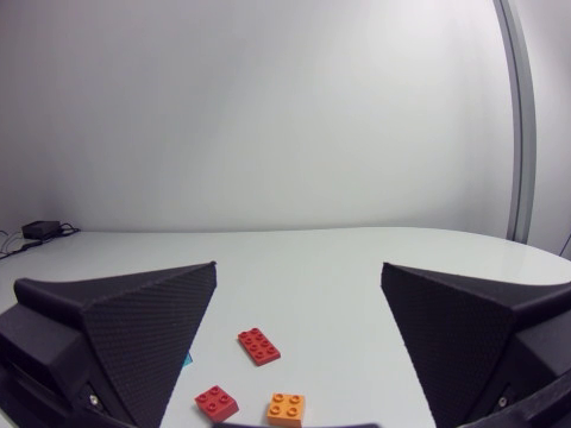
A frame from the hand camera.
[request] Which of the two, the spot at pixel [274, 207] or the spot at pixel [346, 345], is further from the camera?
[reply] The spot at pixel [274, 207] is deeper.
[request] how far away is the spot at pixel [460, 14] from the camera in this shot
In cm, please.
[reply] Estimated at 57.1 cm.
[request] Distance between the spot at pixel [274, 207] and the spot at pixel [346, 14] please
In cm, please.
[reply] That's roughly 63.4 cm.
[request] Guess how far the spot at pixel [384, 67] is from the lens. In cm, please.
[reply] It's about 66.7 cm away.
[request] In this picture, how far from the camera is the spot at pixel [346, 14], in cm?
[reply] Looks like 63.0 cm.
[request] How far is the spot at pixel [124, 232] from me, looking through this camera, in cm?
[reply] Around 90.1 cm.
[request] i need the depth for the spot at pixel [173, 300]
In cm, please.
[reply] Somewhere near 7.9 cm.
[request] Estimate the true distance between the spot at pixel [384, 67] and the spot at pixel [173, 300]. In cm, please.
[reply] I get 81.0 cm.
